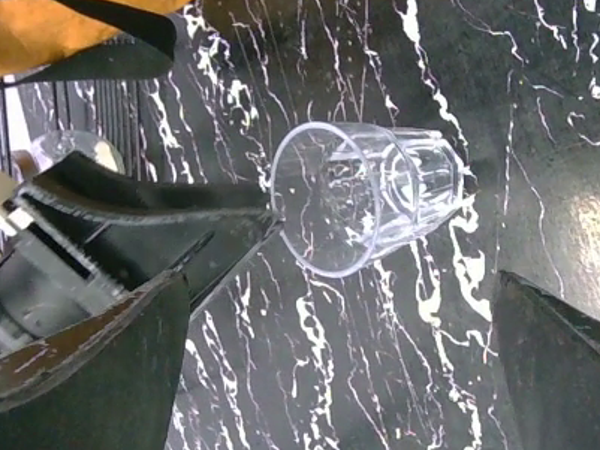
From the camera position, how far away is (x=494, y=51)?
0.314 m

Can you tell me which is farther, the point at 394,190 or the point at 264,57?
the point at 264,57

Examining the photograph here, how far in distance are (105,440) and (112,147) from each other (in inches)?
23.37

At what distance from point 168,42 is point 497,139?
11.01 inches

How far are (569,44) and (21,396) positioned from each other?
290 millimetres

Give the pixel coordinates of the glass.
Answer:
[367,198]

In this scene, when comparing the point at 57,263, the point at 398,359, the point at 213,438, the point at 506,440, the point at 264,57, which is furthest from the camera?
the point at 213,438

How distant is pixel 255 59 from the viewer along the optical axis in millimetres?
474

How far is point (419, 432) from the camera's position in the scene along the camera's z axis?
1.363 ft

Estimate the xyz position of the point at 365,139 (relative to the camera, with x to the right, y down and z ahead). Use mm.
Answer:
(35, -45, 307)

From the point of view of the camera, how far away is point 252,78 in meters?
0.481

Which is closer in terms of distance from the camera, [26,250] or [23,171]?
[26,250]

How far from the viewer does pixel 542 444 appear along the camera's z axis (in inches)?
4.27

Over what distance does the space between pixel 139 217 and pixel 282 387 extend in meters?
0.299

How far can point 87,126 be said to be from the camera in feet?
2.439

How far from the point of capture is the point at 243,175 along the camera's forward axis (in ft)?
1.697

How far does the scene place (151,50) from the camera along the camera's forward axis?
1.732ft

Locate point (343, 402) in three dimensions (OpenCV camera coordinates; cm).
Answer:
(3.6, 14.3, 47.2)
